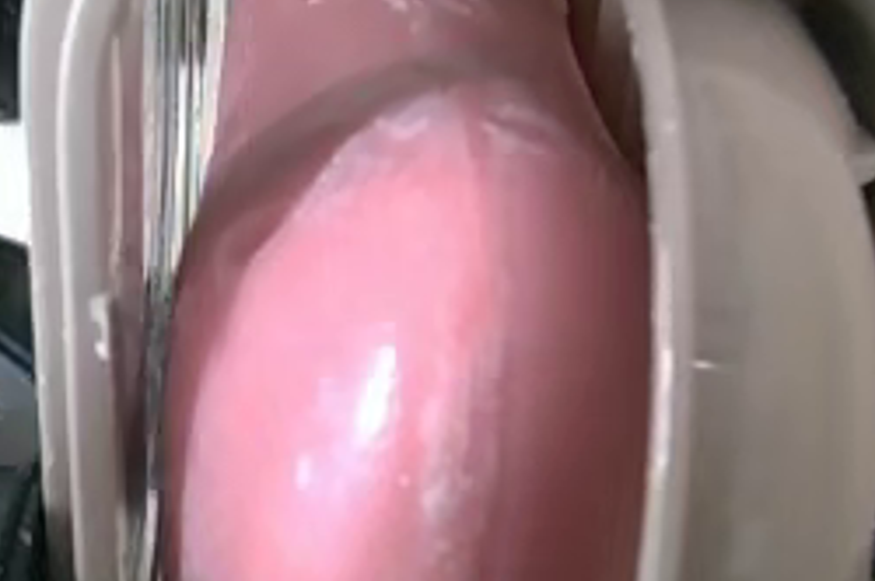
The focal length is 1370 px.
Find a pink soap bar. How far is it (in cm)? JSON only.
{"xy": [414, 288], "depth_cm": 5.7}
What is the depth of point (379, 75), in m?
0.064
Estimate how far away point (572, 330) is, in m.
0.056
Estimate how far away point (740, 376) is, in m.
0.056
